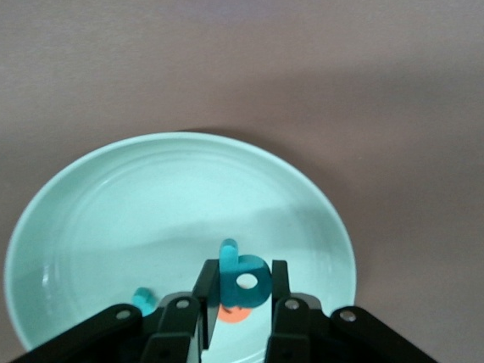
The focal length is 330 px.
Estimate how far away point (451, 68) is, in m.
0.191
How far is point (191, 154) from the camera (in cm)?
18.3
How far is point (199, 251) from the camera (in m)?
0.207
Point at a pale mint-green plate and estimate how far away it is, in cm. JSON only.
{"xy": [134, 216], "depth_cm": 19.6}
